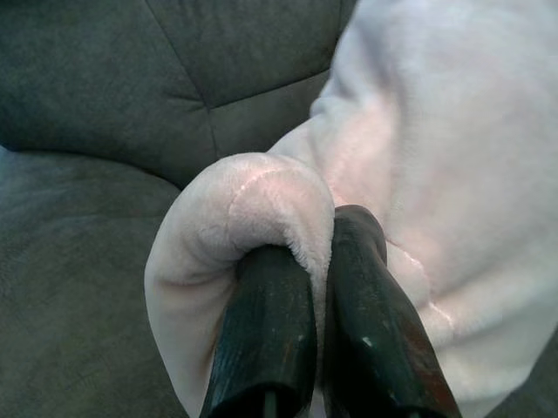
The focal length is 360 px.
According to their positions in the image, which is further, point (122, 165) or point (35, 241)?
point (122, 165)

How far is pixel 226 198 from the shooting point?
0.071 metres

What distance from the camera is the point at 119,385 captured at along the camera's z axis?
29.5 centimetres

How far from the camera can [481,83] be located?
106 millimetres

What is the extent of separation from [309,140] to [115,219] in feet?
1.254

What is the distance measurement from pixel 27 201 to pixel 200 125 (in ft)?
0.817

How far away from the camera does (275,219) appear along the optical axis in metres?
0.066

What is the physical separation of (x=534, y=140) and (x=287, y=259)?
3.26 inches

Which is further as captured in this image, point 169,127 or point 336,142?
point 169,127

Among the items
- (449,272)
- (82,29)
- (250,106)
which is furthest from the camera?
(250,106)

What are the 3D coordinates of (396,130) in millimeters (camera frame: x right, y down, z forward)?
(38, -25, 116)

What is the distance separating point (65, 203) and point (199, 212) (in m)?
0.448

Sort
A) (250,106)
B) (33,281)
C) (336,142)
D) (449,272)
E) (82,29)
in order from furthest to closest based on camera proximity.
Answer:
(250,106) > (82,29) > (33,281) > (336,142) > (449,272)

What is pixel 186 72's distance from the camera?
50.3cm

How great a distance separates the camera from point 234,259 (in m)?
0.074

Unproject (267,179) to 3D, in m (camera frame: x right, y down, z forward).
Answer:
(-0.003, -0.005, 0.071)

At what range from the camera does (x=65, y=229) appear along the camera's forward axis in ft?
1.347

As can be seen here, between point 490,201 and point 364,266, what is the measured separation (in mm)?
59

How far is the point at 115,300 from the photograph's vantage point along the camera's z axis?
0.352 meters

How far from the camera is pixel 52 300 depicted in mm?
340

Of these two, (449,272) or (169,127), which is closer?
(449,272)

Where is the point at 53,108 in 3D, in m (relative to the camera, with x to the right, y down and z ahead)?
(-0.296, -0.126, 0.460)

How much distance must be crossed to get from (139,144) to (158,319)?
467 mm
